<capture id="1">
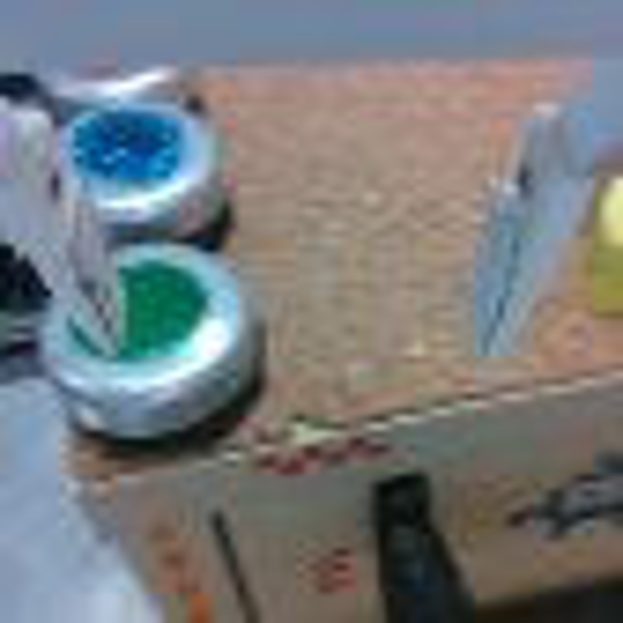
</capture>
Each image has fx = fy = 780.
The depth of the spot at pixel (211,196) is 11.5 inches.
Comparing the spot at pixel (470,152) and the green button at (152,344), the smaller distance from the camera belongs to the green button at (152,344).
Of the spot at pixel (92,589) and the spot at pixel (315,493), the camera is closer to the spot at pixel (315,493).
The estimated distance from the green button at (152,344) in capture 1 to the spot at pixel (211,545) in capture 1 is 3.7 inches.
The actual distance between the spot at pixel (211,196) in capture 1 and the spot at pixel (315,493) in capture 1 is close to 4.6 inches.
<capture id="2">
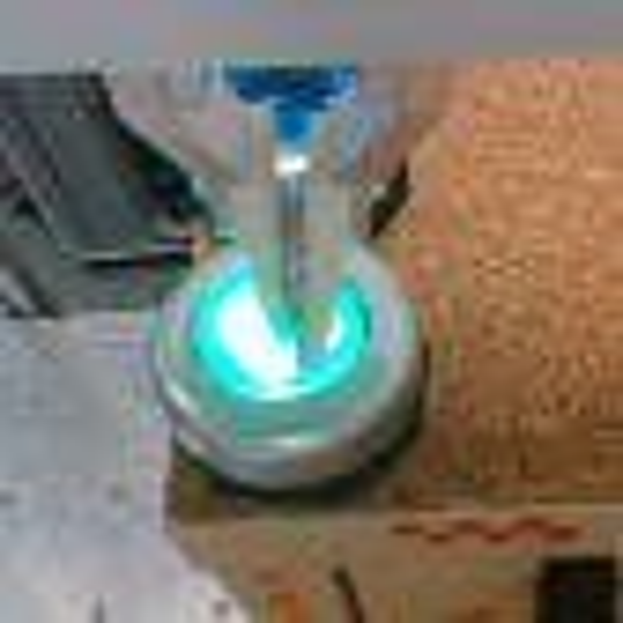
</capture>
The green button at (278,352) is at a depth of 7.4 inches.
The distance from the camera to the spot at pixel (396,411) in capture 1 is 10.4 inches.
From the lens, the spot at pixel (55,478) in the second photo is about 26.9 inches away.
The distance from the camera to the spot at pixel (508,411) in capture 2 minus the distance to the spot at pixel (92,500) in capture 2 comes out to -18.1 inches.
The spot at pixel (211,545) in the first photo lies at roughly 12.1 inches from the camera.
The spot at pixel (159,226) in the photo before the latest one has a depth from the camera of 11.2 inches.
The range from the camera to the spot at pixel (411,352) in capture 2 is 7.4 inches.
